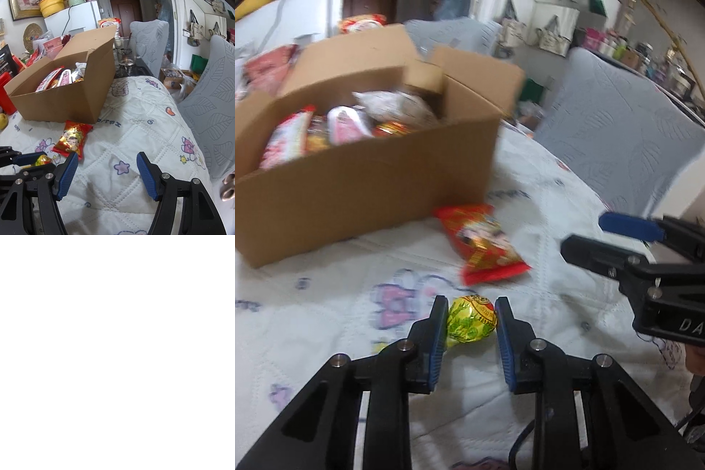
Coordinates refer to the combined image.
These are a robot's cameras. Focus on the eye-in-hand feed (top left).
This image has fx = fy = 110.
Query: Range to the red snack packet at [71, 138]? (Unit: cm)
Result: 15.6
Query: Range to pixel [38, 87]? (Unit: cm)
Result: 27.4
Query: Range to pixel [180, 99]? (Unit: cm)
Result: 129.4
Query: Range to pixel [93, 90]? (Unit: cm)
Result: 17.8
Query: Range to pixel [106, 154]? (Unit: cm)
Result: 15.6
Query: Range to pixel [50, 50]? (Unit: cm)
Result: 33.6
